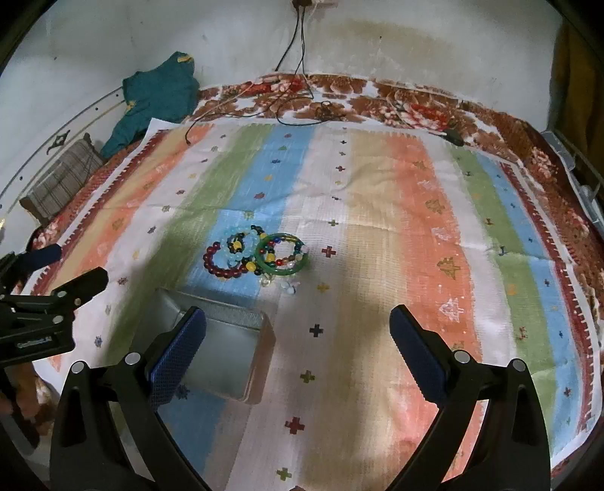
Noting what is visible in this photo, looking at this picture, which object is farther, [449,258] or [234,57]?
[234,57]

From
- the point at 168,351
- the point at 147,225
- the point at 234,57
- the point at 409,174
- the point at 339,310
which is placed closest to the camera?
the point at 168,351

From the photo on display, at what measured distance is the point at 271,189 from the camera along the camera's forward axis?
42.4 cm

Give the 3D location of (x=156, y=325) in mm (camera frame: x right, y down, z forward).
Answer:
(-173, 92, 225)

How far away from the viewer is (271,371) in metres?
0.230

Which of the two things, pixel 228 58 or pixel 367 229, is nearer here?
pixel 367 229

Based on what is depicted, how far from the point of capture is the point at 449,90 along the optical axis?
644mm

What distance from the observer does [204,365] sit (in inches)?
9.09

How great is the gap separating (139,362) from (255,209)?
13.74 inches

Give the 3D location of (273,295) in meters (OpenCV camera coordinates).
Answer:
(-0.036, 0.063, 0.293)

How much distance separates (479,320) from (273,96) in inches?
35.59

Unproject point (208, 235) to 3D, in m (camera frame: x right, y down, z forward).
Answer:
(-0.152, -0.020, 0.361)

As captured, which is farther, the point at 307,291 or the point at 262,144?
the point at 262,144

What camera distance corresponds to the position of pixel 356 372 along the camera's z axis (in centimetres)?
22.3

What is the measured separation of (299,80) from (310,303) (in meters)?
0.884

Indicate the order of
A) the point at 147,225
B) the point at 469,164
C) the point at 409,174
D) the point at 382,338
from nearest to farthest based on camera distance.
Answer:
the point at 382,338 < the point at 147,225 < the point at 409,174 < the point at 469,164

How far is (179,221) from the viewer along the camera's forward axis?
0.383 meters

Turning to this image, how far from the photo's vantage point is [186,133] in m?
0.629

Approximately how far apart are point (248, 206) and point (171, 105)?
70.2 centimetres

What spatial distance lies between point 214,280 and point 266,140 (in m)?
0.403

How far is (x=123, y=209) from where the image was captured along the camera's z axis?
42.5cm

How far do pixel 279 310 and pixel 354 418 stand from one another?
15.8 cm

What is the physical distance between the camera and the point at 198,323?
0.099 m
